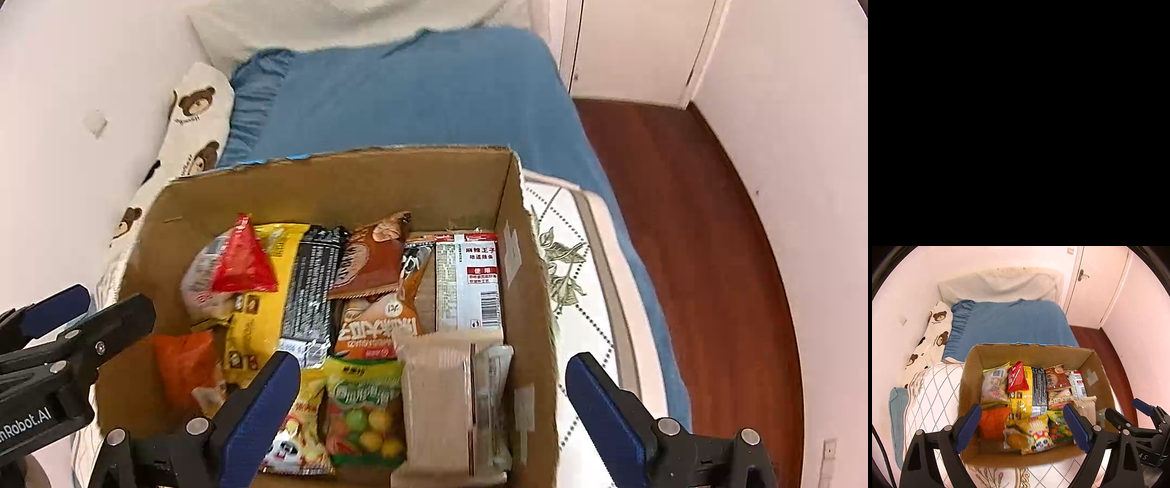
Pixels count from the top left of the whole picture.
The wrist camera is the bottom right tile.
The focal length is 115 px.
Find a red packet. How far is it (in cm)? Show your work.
Position in the image: (1016, 379)
Endpoints: (1013, 365), (1018, 390)
Size in the image = √((1018 − 1013)² + (390 − 365)²) = 25 px
Physical size ≈ 5.6 cm
Depth = focal length × physical size / size in the image = 115 × 5.6 / 25 = 25.8 cm
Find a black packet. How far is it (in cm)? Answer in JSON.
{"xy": [1038, 389], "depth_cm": 27.3}
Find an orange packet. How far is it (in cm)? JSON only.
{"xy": [993, 421], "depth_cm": 20.4}
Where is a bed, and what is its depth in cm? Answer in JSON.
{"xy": [1014, 324], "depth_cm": 92.0}
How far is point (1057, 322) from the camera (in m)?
0.968
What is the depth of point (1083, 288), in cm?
106.3
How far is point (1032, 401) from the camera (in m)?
0.256
